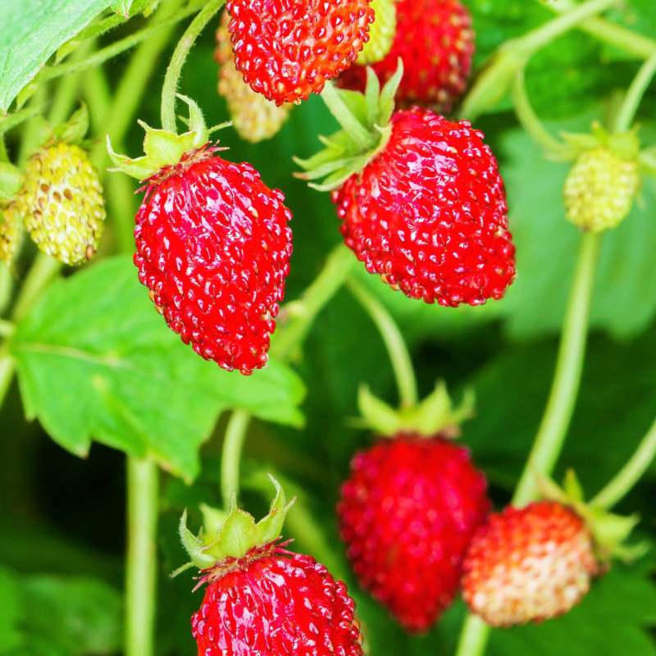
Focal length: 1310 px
Prompt: What depth would a depth sensor at the camera report for the wild strawberry at column 211, row 247 in centimetres?
Response: 9.1 cm.

Prompt: So how far away from us is the unripe strawberry at column 528, row 565 in this picture in centimetres?
Response: 11.9 cm.

Prompt: The green calyx at column 353, row 131 nearer to the lens than the strawberry leaf at column 130, row 375? Write 1 for yes and 0 for no.
Response: 1

Prompt: Distance between the hairy stem at column 390, row 343 and the unripe strawberry at column 528, row 565 please
(Unit: centimetres)
Response: 2.8 cm.

Prompt: Between the spot at pixel column 91, row 221 and the hairy stem at column 390, row 343, which is nearer the lens?
Response: The spot at pixel column 91, row 221.

Prompt: What's the camera's distance to the spot at pixel column 29, row 554 in centimetres?
Response: 15.3 cm.

Prompt: Could you estimate how far the spot at pixel column 64, row 216 is from the camera in centimetres?
Response: 9.6 cm.

Prompt: Tell me the distance from the viewpoint to the spot at pixel column 134, row 300. (Unit: centimetres)
Response: 12.7 cm.

